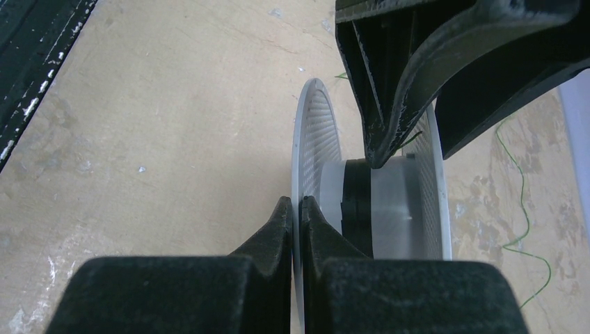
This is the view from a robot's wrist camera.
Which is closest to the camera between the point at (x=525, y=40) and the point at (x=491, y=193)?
It looks like the point at (x=525, y=40) is nearer.
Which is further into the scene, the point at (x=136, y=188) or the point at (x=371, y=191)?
My answer is the point at (x=136, y=188).
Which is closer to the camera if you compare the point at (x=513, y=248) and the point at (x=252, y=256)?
That's the point at (x=252, y=256).
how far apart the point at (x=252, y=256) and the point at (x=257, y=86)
About 29 cm.
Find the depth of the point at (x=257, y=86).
34 cm from the camera.
